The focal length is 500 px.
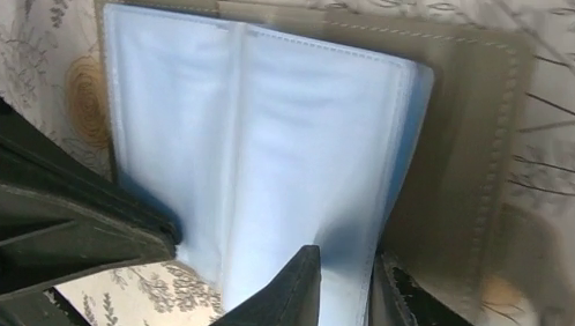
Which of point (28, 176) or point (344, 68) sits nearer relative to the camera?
point (344, 68)

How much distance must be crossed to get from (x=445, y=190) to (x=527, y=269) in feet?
0.100

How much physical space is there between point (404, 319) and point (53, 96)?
8.34 inches

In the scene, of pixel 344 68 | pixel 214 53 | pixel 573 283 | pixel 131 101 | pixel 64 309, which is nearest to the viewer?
pixel 573 283

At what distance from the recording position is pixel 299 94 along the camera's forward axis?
0.499 ft

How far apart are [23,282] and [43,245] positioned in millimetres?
17

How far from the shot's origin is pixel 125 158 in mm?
212

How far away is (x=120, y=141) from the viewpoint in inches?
8.32

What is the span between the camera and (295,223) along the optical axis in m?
0.162

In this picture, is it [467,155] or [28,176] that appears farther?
[28,176]

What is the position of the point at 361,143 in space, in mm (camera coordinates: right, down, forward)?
(21, -5, 141)

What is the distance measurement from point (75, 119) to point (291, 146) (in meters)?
0.126

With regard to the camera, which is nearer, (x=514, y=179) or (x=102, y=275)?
(x=514, y=179)

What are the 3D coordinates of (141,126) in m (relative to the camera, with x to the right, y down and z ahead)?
(-0.056, -0.014, 0.203)

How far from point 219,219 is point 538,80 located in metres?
0.117

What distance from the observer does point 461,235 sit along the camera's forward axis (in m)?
0.134

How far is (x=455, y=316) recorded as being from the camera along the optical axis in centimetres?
8.7

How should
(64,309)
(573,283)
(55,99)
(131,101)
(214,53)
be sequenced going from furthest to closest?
(64,309) > (55,99) > (131,101) > (214,53) > (573,283)

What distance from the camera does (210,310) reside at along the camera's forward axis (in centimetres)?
20.6

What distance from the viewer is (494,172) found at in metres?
0.126

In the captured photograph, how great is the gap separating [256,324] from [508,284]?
78 mm

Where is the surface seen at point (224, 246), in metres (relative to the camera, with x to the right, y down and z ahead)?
(-0.023, 0.031, 0.187)

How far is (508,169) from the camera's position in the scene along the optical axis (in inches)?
4.87
